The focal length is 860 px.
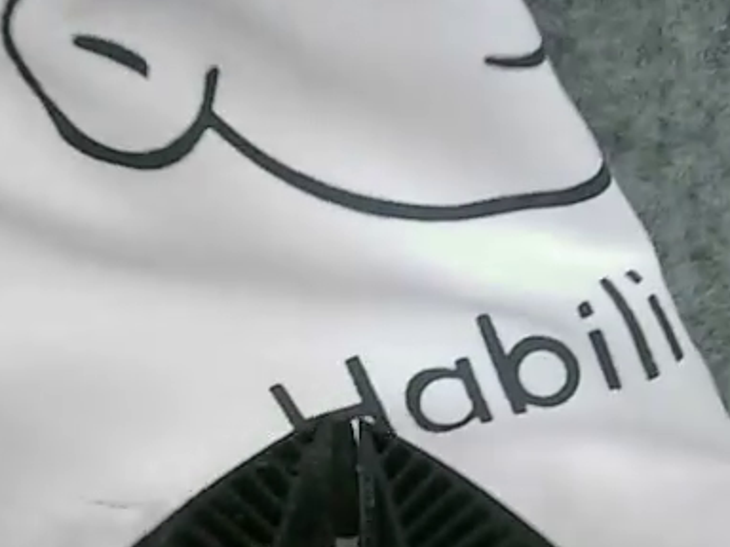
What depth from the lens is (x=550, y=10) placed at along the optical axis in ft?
0.51

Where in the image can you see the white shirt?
[384, 226]

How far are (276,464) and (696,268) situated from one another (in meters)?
0.10

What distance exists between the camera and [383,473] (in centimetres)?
11.7

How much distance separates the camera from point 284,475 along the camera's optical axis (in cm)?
11.6

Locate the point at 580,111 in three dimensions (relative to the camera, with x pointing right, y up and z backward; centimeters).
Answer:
(4.0, 3.0, -16.0)

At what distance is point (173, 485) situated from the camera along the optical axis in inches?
5.67

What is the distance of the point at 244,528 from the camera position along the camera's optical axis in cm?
10.6

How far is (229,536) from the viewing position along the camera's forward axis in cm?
10.3

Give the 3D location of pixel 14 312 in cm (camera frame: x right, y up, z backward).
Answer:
(-5.5, -0.6, -14.0)

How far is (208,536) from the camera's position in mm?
104

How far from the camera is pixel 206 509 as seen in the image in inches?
4.27

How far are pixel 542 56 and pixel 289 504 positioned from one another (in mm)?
87
